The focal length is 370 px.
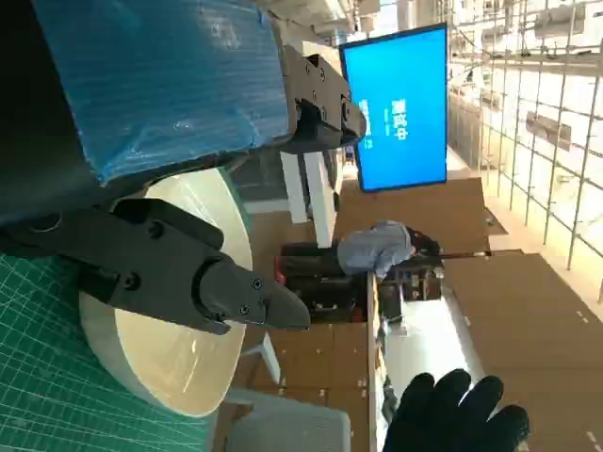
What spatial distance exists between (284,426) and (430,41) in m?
1.30

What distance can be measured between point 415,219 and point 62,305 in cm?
385.0

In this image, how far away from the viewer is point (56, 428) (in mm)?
261

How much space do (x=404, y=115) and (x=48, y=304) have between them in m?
1.29

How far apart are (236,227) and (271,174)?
1193 mm

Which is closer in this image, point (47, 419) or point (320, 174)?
point (47, 419)

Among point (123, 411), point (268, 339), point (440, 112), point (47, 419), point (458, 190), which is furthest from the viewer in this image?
point (458, 190)

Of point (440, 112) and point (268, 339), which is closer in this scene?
point (268, 339)

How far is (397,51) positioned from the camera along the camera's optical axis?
122.8 cm

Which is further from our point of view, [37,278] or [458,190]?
[458,190]

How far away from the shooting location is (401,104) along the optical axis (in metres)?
1.31

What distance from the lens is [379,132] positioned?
1379mm

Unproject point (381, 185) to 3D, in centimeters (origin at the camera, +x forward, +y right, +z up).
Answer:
(149.0, 32.6, 17.4)

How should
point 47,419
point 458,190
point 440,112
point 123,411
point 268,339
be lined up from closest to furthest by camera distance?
point 47,419, point 123,411, point 268,339, point 440,112, point 458,190

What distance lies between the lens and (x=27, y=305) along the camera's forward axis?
9.89 inches

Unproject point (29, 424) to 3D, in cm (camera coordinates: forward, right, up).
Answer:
(24.4, -18.0, -13.0)

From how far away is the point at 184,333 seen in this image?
1.322 feet

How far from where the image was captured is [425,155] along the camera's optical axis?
1.40 m

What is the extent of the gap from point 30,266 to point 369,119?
1262 millimetres

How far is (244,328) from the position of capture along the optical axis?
0.44m

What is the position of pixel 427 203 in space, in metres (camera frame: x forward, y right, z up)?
(3.968, 1.366, 0.263)

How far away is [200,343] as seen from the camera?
0.42 meters

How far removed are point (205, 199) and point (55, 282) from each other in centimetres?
19.8
